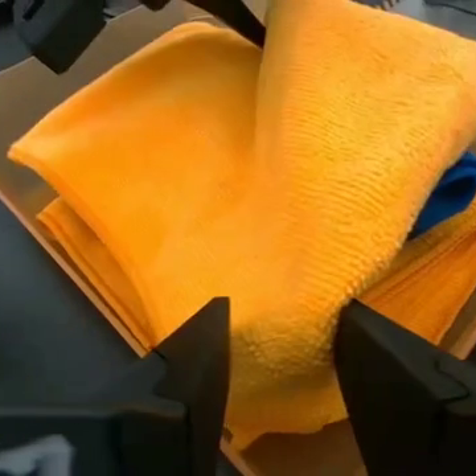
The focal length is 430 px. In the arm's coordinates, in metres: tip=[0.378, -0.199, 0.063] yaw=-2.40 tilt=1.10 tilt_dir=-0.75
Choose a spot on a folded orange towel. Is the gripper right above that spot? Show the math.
Folded orange towel: at (119, 173)
Going straight down, the gripper lands at: (280, 313)
Gap right in the image ≈ -0.066 m
Gap up in the image ≈ 0.085 m
Image right, in the arm's axes = (cos(yaw), sin(yaw)) = (cos(-2.40), sin(-2.40)) = (-0.737, -0.675)
Image up, in the arm's axes = (-sin(yaw), cos(yaw)) = (0.675, -0.737)
Move = gap right × image right + gap up × image up = -0.066 × (-0.737, -0.675) + 0.085 × (0.675, -0.737) = (0.106, -0.018) m
New position = tip + move = (0.378, -0.199) + (0.106, -0.018) = (0.484, -0.217) m
Distance to move = √(0.106² + (-0.018)²) = 0.108 m
Lined up (within 0.02 m)? 0.108 ≥ 0.02, so no
